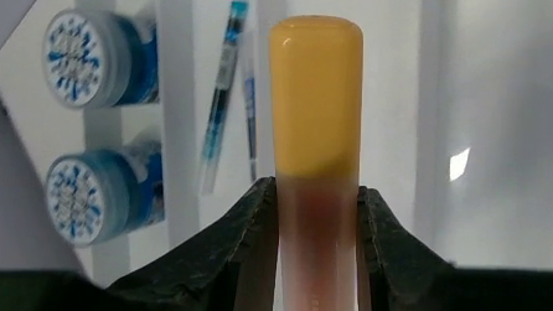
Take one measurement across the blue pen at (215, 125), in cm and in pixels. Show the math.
Real span ≈ 14.0 cm
Endpoints: (203, 193), (239, 0)
Apparent span = √((239 − 203)² + (193 − 0)²) = 196 px
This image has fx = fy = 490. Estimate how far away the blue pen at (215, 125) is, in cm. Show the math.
Depth = focal length × real span ÷ apparent span = 490 × 14.0 ÷ 196 = 35.0 cm
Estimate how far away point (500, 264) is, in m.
0.273
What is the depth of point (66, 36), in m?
0.307
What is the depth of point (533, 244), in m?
0.264
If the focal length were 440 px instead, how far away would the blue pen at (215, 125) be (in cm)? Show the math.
Depth = focal length × real span ÷ apparent span = 440 × 14.0 ÷ 196 = 31.4 cm
